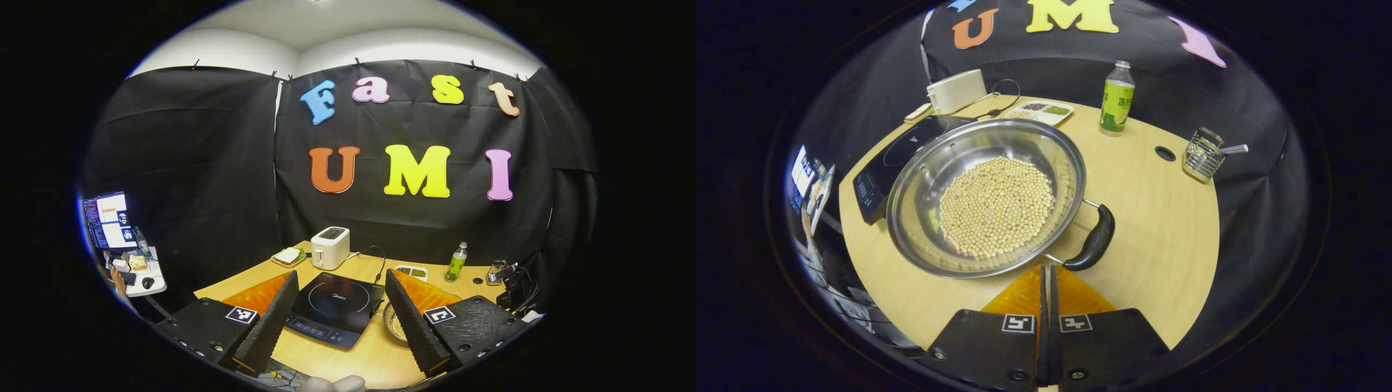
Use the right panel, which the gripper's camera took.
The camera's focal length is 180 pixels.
Along the camera's optical axis, how much farther is the green bottle at pixel (1116, 98) than point (903, 205)?
(A) 0.4 inches
(B) 0.8 inches
(C) 3.6 inches
(D) 1.7 inches
(C) 3.6 inches
When you look at this photo, can you tell me which of the two, the steel pot at pixel (1000, 135) or point (1166, 122), is positioned farther away from the camera that took it?
(A) point (1166, 122)
(B) the steel pot at pixel (1000, 135)
(A) point (1166, 122)
Which is nearer to the camera, would you say: the divided dish at pixel (1040, 110) or the wooden table at pixel (1157, 228)?
(A) the wooden table
(B) the divided dish
(A) the wooden table
Depth estimate for point (986, 109), please.
(A) 19.8 inches
(B) 40.5 inches
(A) 19.8 inches
Any idea how far the green bottle at pixel (1116, 98) is from the divided dish at pixel (1040, 110)?
(A) 3.1 inches
(B) 9.1 inches
(C) 5.3 inches
(B) 9.1 inches
How far is point (1084, 318) from where the picture was taken?
(A) 2.5 inches
(B) 1.4 inches
(A) 2.5 inches
What's the distance between the steel pot at pixel (1000, 135) and point (1080, 217)?
(A) 3.4 inches
(B) 7.7 inches
(C) 5.1 inches
(B) 7.7 inches
